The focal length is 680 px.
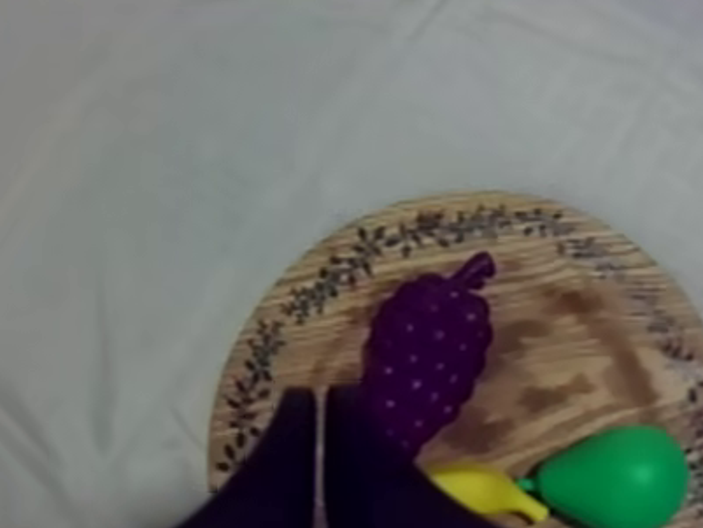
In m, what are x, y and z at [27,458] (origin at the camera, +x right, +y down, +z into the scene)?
(-0.229, 0.140, 0.430)

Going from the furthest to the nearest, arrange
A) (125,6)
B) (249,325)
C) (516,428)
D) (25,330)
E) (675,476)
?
(125,6)
(25,330)
(249,325)
(516,428)
(675,476)

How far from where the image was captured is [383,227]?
0.431m

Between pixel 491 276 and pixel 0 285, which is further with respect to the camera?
pixel 0 285

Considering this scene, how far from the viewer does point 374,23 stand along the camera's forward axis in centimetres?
49.0

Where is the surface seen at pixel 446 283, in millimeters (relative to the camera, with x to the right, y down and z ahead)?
(53, 11, 379)

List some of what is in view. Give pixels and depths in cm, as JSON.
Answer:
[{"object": "grapes", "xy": [428, 353], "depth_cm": 36.4}, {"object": "board", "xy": [624, 309], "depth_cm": 39.9}]

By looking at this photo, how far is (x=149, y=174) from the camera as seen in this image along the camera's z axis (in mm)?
478

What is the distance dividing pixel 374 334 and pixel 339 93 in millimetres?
187

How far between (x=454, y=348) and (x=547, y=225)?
0.111 meters

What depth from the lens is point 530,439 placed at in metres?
0.393

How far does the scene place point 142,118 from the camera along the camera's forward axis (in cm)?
49.3

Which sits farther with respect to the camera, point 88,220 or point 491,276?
point 88,220

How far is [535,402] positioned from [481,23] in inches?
10.83

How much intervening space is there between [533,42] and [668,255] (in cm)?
18.1

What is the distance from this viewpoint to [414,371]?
1.197 feet

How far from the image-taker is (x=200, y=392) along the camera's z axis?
0.429 m

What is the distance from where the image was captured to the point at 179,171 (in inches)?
18.73
